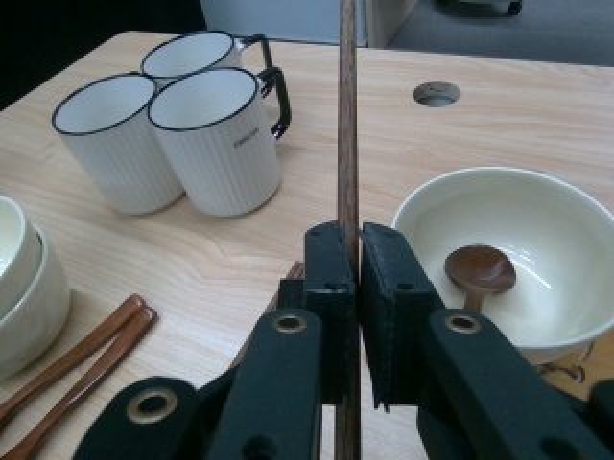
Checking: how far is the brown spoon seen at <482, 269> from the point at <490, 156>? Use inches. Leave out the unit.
5.8
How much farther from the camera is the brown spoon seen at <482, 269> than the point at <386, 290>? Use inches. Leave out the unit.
7.1
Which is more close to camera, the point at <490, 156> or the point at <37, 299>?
point at <37, 299>
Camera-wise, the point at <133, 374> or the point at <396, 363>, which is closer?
point at <396, 363>
